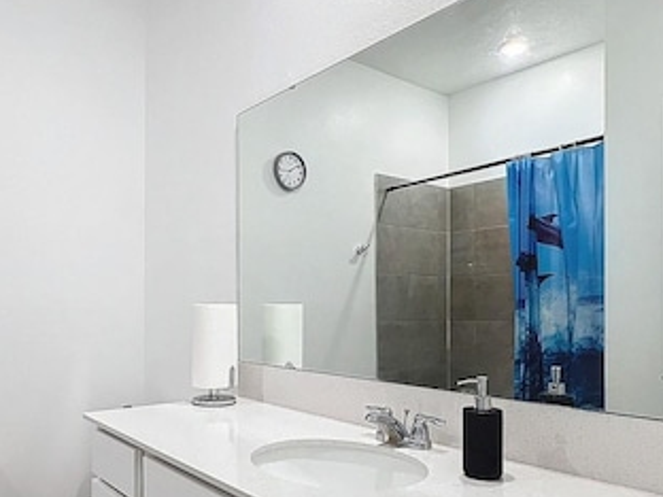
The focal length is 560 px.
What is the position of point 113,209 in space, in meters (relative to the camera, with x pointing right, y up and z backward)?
(-1.03, 0.17, -2.58)

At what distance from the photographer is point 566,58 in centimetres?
124

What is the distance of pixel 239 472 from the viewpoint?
1074mm

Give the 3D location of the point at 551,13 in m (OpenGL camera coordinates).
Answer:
(0.44, 0.47, -1.26)

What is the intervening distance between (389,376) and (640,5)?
96 centimetres

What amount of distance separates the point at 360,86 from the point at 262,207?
0.55m

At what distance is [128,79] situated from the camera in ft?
8.85

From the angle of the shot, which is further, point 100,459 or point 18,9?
point 18,9

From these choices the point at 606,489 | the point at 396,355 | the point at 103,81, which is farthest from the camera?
the point at 103,81

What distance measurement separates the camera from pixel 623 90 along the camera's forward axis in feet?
3.77

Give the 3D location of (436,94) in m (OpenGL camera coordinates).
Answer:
(0.25, 0.37, -1.46)

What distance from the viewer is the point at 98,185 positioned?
254 centimetres

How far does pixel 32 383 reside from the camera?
2252 mm

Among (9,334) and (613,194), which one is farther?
(9,334)

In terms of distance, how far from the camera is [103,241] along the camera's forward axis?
8.30ft

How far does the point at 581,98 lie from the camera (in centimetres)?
121

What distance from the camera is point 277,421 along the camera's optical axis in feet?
5.22

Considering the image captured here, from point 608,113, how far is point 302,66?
1000 mm

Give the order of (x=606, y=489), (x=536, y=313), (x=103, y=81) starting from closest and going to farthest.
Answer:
(x=606, y=489) → (x=536, y=313) → (x=103, y=81)

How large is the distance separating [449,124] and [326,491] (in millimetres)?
909

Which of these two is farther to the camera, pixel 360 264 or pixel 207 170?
pixel 207 170

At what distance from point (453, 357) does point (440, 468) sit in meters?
0.29

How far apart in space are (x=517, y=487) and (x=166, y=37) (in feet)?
7.77
